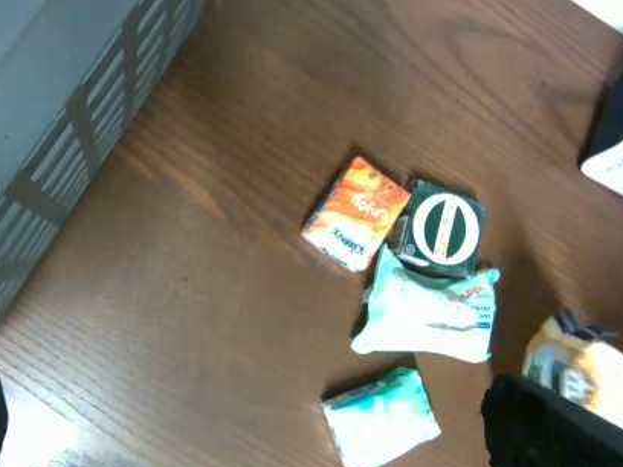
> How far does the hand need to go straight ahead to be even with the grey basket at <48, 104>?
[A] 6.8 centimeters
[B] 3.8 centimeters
B
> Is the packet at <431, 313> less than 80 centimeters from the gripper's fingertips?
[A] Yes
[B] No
A
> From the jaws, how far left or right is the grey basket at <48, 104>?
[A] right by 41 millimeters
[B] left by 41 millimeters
B
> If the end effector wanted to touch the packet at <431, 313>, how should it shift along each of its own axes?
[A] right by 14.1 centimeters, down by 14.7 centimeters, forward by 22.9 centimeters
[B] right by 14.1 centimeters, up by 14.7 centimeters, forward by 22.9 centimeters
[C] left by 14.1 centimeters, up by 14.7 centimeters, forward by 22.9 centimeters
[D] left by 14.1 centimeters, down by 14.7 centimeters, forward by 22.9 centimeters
A
